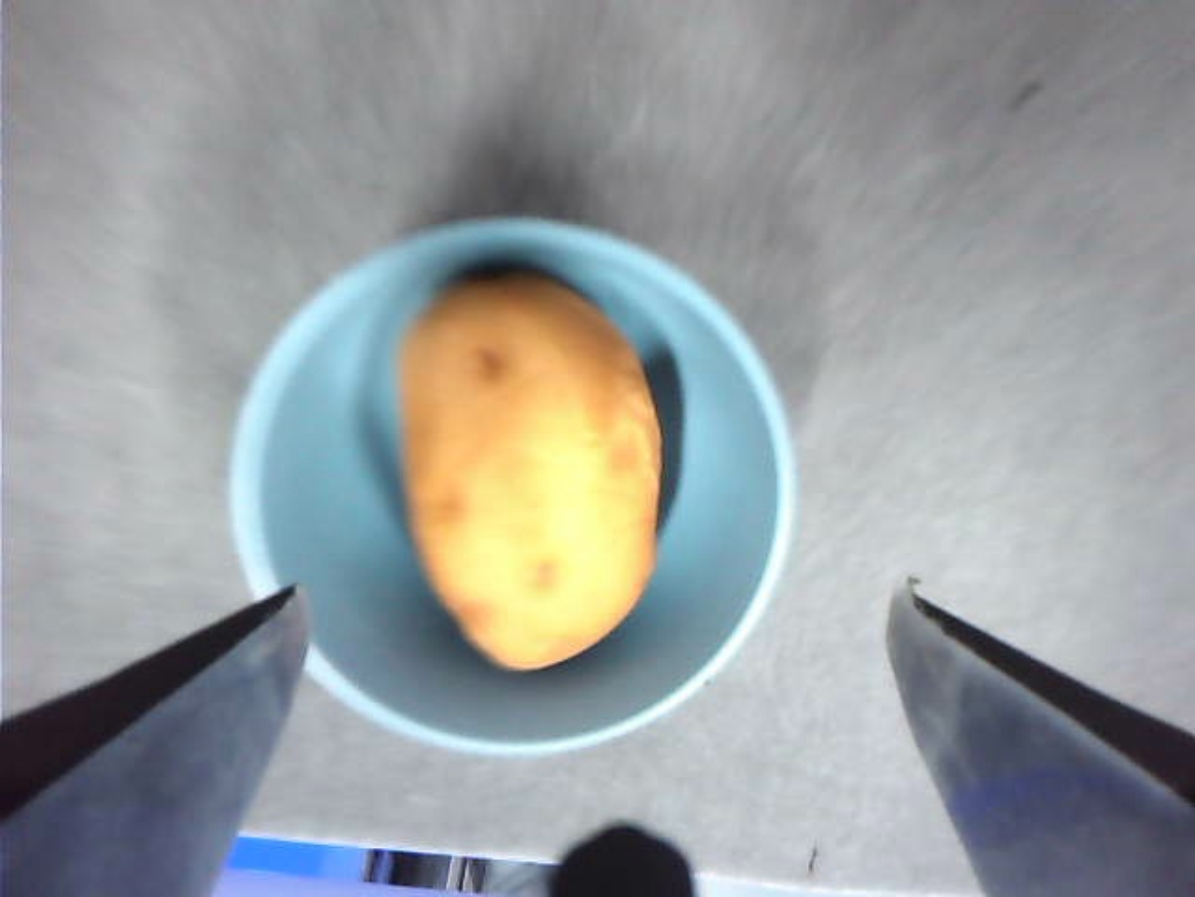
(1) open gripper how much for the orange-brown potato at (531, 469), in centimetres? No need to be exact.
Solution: ~6 cm
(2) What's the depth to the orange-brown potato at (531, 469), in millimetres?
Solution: ~180 mm
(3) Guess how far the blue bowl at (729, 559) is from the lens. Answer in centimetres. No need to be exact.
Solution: ~21 cm
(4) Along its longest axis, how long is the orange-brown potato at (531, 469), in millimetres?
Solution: ~93 mm
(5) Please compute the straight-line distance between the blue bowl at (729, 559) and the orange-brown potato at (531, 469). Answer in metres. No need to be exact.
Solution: ~0.06 m
